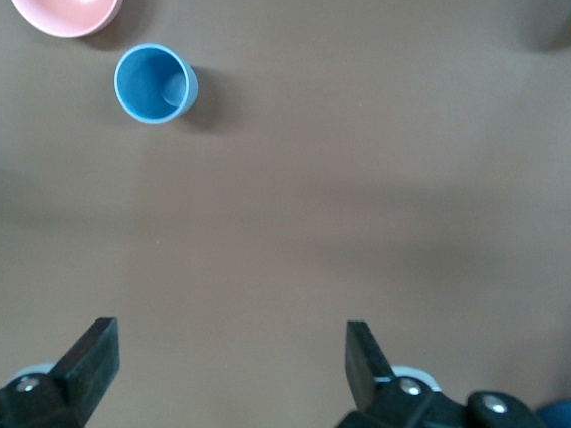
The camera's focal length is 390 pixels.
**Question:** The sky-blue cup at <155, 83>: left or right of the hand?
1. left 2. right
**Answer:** 1

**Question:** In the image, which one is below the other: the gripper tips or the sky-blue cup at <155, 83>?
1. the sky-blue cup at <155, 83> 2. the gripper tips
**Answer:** 2

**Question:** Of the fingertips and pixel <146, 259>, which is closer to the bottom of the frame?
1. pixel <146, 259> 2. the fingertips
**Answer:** 2

